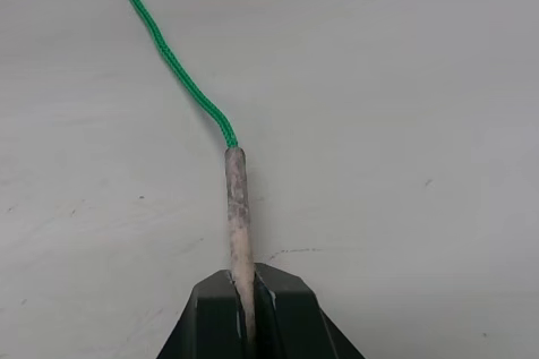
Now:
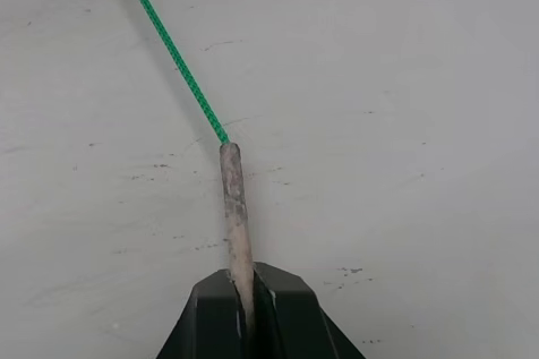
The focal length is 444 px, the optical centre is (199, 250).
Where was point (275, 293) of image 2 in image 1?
on the gripper
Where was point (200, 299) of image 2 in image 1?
on the gripper
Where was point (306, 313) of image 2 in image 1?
on the gripper
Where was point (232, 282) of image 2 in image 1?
on the gripper
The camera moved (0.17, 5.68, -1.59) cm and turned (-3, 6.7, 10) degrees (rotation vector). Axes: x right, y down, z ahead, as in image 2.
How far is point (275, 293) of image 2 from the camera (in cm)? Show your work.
Same point in image 1: it moves with the camera, so can't triangulate
Depth ≈ 7.9 cm
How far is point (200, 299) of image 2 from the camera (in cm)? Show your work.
Same point in image 1: it moves with the camera, so can't triangulate
Depth ≈ 8.0 cm
